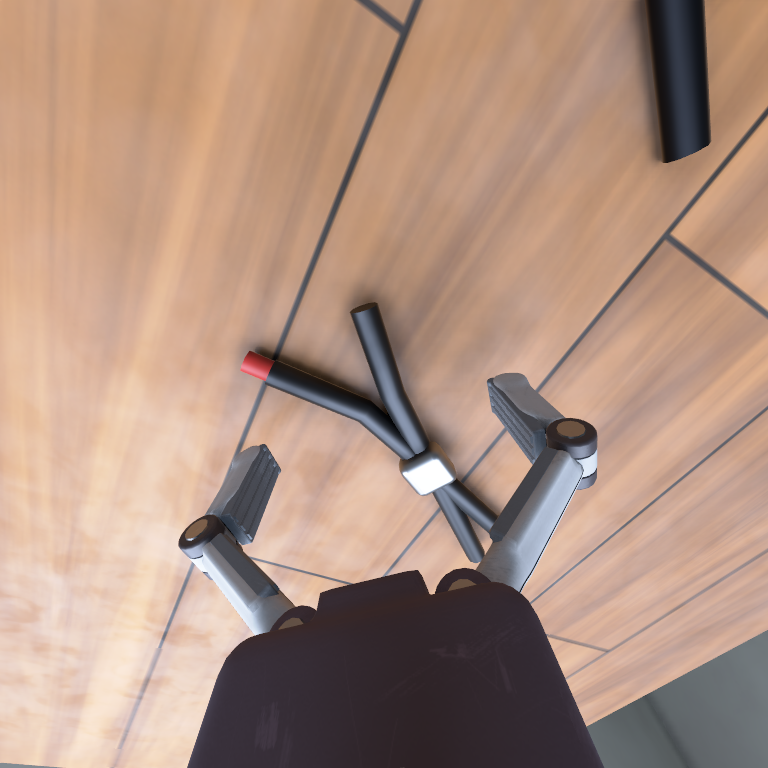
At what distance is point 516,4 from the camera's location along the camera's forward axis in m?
0.093

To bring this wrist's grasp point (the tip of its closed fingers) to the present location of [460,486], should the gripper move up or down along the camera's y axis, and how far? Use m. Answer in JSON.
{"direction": "down", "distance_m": 0.039}

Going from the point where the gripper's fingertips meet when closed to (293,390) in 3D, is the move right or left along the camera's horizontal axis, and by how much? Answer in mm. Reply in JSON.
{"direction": "left", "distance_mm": 37}

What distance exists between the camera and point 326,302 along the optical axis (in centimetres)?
13.0

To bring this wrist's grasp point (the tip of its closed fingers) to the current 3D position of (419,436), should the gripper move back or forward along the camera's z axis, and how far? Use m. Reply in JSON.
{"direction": "forward", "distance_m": 0.022}

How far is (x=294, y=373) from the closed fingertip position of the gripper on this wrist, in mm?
43

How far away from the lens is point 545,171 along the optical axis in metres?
0.112

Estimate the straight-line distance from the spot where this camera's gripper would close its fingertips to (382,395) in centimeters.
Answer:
1.7

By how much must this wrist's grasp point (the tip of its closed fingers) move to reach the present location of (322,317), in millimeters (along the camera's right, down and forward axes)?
(-24, -46, 4)

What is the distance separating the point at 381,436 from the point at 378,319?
2.21 inches

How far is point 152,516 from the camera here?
0.591 feet

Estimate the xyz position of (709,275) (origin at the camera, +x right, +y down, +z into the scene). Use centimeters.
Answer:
(13.9, -4.6, 13.2)

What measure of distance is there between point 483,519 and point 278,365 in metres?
0.140

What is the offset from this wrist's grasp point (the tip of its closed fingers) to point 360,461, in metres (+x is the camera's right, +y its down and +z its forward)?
(-0.010, 0.025, 0.041)

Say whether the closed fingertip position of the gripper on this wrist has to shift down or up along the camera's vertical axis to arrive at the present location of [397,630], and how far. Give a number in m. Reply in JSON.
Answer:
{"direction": "down", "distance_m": 0.021}

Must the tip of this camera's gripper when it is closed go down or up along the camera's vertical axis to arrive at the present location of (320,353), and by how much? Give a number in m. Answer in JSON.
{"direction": "up", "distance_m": 0.031}

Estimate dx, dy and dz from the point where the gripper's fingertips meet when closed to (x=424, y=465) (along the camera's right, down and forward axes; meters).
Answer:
(0.022, 0.022, 0.021)

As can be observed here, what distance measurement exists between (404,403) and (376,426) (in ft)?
0.057

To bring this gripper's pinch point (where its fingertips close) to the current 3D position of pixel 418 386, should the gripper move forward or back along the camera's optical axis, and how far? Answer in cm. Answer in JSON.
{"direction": "forward", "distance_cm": 2.1}

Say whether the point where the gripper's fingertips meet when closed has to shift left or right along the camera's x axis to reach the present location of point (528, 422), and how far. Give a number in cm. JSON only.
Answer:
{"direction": "right", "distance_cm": 4.5}
